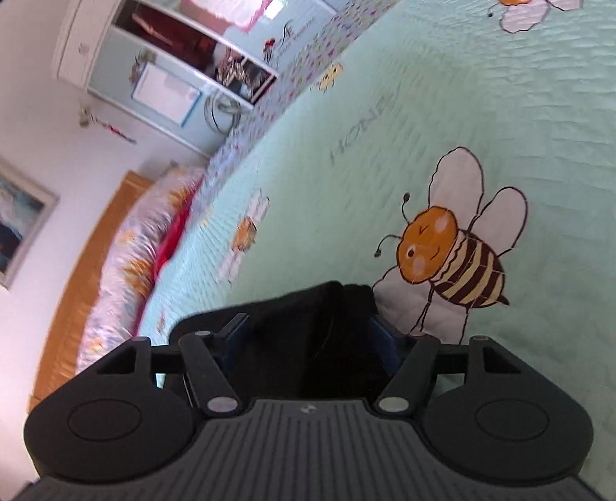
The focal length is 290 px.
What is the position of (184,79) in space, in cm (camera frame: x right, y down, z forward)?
(-101.0, -138.4, 190.9)

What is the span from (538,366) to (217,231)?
64.7 centimetres

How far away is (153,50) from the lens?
5.451ft

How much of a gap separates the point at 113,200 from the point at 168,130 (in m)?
1.050

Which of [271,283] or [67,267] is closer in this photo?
[271,283]

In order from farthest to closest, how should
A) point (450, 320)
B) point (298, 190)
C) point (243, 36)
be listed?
point (243, 36) → point (298, 190) → point (450, 320)

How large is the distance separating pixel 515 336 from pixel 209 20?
7.776ft

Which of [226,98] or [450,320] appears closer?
[450,320]

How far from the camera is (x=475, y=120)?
172 mm

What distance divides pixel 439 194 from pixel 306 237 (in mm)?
152

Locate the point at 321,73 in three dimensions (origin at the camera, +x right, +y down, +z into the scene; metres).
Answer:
(0.030, -0.411, 0.585)

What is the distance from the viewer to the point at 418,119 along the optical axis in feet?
0.752

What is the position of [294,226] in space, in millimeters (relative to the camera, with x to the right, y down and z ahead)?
(-15, -28, 334)

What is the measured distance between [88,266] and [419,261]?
5.656 ft

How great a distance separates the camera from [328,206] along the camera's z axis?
291 mm

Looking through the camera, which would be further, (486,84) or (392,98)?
(392,98)

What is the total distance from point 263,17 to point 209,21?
40.9 centimetres

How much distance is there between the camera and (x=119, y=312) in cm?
98.1

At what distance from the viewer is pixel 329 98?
454 mm

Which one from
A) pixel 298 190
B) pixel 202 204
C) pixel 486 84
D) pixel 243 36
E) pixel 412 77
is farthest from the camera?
pixel 243 36

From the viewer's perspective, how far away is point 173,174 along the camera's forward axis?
5.072 feet

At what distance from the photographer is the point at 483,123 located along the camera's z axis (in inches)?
6.47

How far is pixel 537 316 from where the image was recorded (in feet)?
0.318
